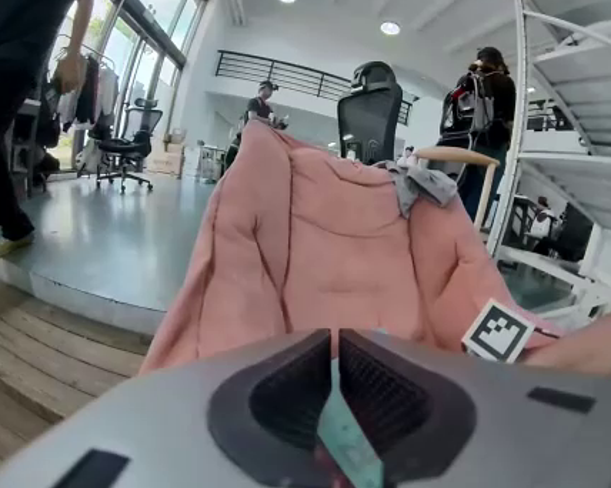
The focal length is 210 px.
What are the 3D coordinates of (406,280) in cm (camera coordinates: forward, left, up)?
(50.1, -24.8, -9.5)

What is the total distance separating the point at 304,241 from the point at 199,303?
0.869ft

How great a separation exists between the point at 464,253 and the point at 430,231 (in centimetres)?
10.2

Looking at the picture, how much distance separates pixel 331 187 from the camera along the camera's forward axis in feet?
1.678

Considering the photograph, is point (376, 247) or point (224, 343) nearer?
point (224, 343)

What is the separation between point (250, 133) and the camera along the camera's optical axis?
447 millimetres

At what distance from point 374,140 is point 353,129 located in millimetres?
173

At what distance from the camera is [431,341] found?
16.99 inches

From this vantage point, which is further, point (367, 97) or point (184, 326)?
point (367, 97)

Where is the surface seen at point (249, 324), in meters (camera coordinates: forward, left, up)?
(0.297, 0.080, -0.114)

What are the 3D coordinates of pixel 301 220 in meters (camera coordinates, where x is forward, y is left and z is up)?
(0.499, 0.009, 0.054)

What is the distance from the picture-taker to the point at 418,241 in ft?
1.693

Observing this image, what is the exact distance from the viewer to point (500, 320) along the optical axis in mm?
197

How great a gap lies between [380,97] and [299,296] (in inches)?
40.51

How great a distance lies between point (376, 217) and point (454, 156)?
47.7cm

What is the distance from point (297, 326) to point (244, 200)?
0.260 meters

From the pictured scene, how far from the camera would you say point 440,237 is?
0.483 meters

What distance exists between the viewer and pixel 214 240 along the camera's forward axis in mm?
312

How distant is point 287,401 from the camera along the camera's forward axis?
7.2cm

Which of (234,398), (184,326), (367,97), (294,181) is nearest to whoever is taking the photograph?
(234,398)

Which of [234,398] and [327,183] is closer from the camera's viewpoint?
[234,398]

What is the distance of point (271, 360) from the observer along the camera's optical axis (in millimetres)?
74

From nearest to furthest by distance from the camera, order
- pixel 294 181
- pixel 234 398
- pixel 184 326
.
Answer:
pixel 234 398
pixel 184 326
pixel 294 181
